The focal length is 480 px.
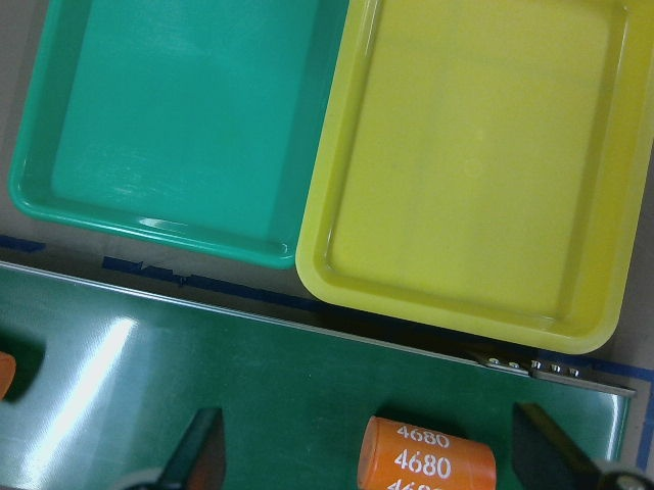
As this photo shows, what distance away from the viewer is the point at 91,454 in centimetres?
32.7

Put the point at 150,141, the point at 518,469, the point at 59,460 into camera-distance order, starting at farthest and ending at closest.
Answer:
the point at 150,141
the point at 59,460
the point at 518,469

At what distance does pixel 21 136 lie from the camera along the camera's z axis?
37.7 cm

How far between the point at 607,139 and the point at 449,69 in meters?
0.15

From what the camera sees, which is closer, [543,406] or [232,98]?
[543,406]

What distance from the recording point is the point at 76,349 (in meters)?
0.33

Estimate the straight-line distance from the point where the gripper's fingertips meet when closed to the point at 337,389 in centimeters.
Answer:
17.7

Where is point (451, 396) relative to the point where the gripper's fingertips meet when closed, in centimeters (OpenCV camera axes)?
(7.4, 4.9, 17.2)

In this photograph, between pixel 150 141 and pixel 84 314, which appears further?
pixel 150 141

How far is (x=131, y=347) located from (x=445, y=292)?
24.7cm

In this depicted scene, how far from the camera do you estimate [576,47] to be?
406mm

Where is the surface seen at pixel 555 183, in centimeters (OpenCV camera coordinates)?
(19.2, -5.3, 40.3)

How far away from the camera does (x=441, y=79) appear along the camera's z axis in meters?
0.40

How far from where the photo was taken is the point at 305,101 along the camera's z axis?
0.40 m

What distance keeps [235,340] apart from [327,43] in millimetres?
258

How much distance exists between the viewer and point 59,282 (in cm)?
33.0

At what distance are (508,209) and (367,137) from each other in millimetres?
134

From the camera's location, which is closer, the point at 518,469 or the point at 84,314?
the point at 518,469

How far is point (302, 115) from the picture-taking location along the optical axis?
0.40 metres

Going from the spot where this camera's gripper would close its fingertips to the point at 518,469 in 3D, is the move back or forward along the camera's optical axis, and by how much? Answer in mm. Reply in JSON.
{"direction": "back", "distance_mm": 19}

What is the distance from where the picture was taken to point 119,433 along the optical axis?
32.8cm

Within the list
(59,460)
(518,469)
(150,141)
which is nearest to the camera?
(518,469)

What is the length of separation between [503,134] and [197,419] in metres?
0.36

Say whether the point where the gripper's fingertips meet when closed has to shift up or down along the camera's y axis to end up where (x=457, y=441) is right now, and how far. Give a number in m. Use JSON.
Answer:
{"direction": "down", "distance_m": 0.074}

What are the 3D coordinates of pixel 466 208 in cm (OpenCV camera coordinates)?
(11.6, -3.1, 40.2)

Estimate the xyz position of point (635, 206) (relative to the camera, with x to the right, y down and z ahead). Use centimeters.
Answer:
(24.2, -3.0, 37.5)

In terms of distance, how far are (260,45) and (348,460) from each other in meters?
0.34
